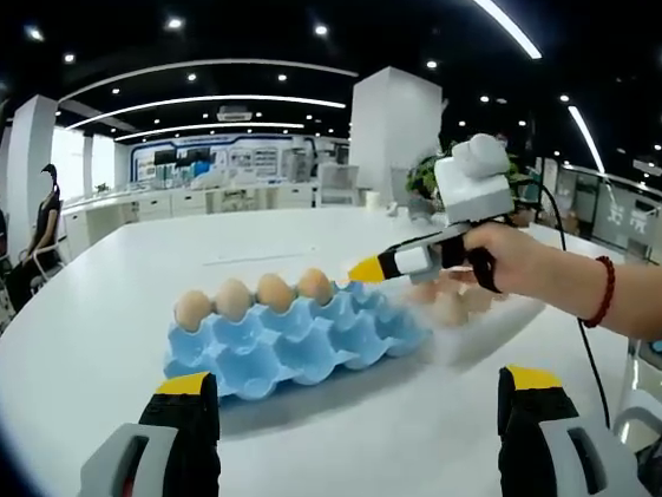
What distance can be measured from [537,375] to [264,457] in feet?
0.55

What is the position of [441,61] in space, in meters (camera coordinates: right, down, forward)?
(1.519, -2.740, 2.619)

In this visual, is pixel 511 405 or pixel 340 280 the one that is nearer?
pixel 511 405

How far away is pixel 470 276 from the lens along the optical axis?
0.26m

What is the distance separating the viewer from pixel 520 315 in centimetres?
28.4

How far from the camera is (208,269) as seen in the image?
1.394ft

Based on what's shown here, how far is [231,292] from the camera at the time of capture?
0.24 metres

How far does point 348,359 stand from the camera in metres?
0.18

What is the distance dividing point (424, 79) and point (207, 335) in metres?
4.25

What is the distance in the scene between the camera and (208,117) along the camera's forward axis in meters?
5.18

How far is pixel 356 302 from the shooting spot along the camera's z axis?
279 millimetres

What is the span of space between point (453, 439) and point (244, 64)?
181.45 inches

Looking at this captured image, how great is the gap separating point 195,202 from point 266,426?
2.64 meters

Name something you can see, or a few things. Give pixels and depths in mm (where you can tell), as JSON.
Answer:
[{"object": "blue egg tray", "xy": [286, 344], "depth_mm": 197}, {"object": "large white table", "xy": [144, 263], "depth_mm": 433}, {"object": "blurred white tray", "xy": [486, 318]}]

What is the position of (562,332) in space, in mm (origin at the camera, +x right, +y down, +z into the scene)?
(328, 118, 227)

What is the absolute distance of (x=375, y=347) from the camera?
0.21 metres

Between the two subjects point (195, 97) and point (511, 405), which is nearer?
point (511, 405)

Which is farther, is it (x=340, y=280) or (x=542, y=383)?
(x=340, y=280)
